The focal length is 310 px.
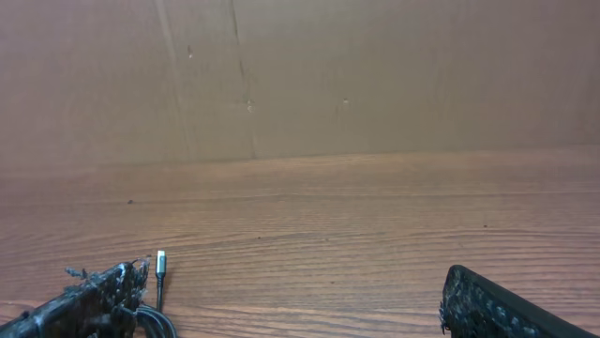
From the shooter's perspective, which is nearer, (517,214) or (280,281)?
(280,281)

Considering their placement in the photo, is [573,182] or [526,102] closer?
[573,182]

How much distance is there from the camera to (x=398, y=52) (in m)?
0.542

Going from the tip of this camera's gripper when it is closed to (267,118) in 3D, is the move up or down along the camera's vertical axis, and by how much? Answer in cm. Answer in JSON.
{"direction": "up", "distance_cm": 13.4}

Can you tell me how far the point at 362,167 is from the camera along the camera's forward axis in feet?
1.869

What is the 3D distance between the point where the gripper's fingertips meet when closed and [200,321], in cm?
25.6

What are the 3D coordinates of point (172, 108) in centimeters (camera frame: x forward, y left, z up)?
(63.1, 26.1, 12.3)

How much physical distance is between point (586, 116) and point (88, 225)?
0.885 metres

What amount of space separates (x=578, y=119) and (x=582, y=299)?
42.8 cm

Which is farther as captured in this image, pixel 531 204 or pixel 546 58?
pixel 546 58

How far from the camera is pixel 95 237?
44.9 centimetres

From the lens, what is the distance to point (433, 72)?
1.804ft

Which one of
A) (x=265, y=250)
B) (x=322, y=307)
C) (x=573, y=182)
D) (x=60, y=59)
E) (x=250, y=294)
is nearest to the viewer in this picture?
(x=322, y=307)

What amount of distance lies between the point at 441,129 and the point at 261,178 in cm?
36.1

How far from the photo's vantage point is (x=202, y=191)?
0.549 m

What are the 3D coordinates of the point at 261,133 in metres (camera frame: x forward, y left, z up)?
(0.634, 0.075, 0.070)

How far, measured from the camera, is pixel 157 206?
1.690ft

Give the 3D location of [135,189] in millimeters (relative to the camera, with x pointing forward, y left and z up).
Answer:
(580, 310, -42)

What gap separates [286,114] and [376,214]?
0.283 metres

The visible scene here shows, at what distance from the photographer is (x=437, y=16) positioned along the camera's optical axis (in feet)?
1.681

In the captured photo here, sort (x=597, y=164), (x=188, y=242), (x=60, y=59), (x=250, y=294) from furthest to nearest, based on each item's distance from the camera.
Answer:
(x=60, y=59) → (x=597, y=164) → (x=188, y=242) → (x=250, y=294)

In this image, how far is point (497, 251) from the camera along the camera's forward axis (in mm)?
347

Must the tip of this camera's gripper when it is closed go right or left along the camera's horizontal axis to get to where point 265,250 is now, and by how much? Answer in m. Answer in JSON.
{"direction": "left", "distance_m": 0.040}

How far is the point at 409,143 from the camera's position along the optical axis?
609mm

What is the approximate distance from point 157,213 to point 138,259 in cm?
11.1

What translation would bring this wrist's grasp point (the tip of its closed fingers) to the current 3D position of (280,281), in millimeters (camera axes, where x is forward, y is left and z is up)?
(244, 18, -92)

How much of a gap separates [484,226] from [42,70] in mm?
852
